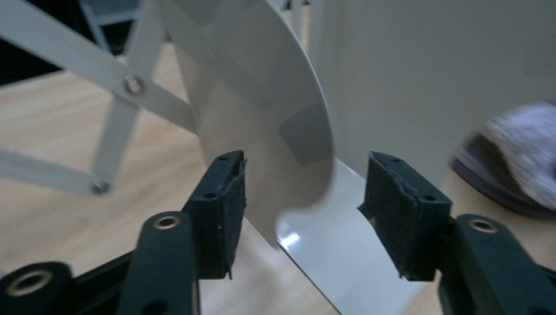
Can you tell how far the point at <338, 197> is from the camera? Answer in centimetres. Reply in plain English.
The camera sees the point at <338, 197> at a depth of 21.2 centimetres.
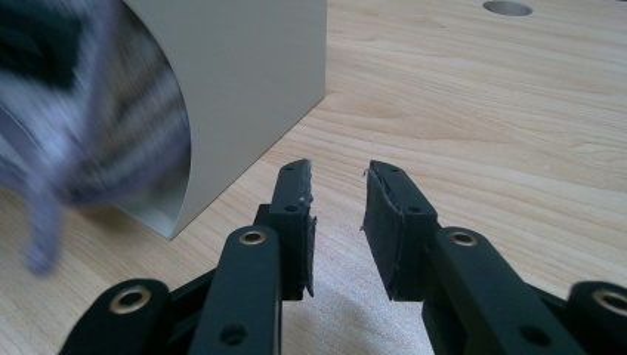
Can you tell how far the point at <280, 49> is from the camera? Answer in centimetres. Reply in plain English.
The camera sees the point at <280, 49> at a depth of 16.4 centimetres.
